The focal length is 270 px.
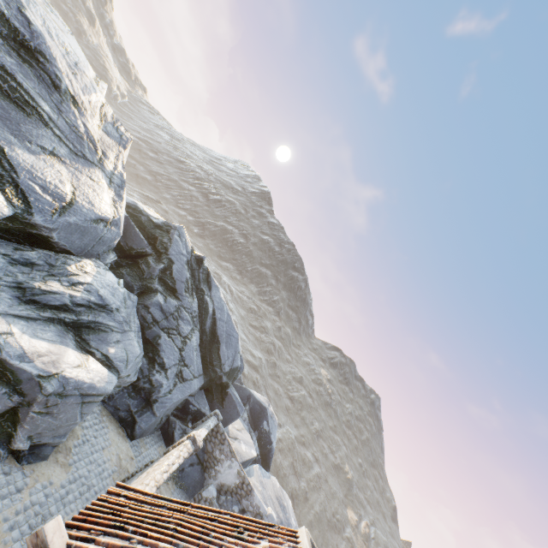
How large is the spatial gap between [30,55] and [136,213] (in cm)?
1049

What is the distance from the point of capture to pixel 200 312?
1939 centimetres

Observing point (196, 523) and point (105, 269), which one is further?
point (105, 269)

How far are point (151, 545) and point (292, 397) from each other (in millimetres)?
64023

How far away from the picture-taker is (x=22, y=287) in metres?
8.55

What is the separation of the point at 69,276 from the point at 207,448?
12.8 meters

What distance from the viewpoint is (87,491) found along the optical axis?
30.2 ft

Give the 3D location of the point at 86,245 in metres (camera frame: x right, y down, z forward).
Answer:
(-7.71, -1.18, 11.23)

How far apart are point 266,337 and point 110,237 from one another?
197 feet

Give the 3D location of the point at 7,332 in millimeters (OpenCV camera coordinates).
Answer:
(-7149, 1572, 7344)

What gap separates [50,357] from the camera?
25.9ft

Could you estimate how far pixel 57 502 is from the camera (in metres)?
8.04

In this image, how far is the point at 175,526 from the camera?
5152 millimetres

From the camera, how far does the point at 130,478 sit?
1078 centimetres

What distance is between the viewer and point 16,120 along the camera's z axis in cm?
911

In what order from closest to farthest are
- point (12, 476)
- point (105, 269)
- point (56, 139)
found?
1. point (12, 476)
2. point (56, 139)
3. point (105, 269)

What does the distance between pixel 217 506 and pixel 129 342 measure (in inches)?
439

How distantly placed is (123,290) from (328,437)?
72842 mm

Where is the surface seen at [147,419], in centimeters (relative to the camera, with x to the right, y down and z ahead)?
(-618, 714, 1341)

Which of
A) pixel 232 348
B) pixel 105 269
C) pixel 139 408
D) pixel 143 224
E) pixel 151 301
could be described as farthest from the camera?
pixel 232 348

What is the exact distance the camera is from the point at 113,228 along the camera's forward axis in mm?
12422

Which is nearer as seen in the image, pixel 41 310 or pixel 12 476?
pixel 12 476
